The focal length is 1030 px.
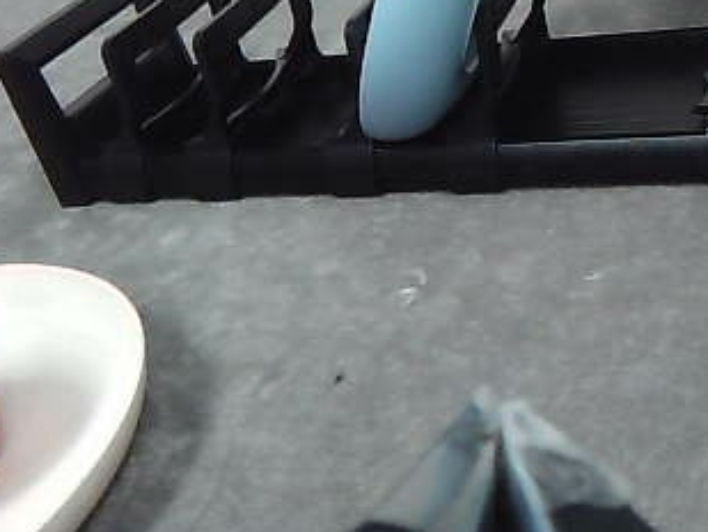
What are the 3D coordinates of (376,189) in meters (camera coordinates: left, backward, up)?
(-0.010, -0.453, 0.034)

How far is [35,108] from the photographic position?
49.0 cm

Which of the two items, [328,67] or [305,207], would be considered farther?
[328,67]

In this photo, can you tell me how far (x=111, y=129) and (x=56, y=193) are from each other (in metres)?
0.04

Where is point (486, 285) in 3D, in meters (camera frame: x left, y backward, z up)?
(-0.048, -0.377, -0.007)

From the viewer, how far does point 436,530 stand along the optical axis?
0.10 meters

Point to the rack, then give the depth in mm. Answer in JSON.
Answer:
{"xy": [507, 127], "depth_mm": 443}

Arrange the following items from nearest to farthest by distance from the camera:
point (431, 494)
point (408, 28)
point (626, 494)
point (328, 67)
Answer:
point (431, 494) < point (626, 494) < point (408, 28) < point (328, 67)

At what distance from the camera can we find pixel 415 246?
16.21 inches

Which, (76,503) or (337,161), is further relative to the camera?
(337,161)

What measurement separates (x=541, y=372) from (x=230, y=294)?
142mm

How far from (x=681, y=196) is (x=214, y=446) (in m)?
0.20

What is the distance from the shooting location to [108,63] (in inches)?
18.95

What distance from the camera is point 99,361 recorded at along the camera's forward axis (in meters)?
0.38

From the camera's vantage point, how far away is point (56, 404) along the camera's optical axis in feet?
1.27

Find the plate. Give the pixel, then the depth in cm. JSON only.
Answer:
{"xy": [60, 370], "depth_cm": 40.2}

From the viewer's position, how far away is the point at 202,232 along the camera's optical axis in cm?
46.5

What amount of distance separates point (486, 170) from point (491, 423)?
309 mm

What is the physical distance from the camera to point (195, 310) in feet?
1.36
